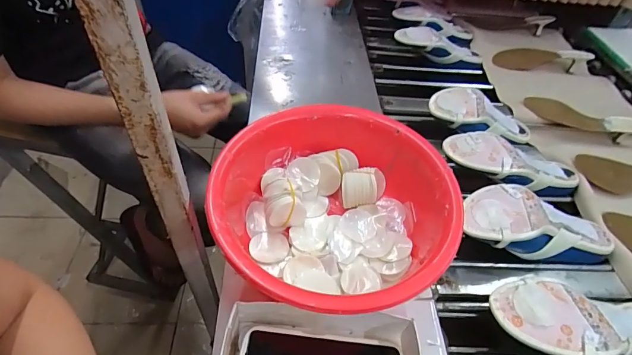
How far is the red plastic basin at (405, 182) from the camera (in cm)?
45.5
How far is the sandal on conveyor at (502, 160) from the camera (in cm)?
61.3
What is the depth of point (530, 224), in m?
0.508
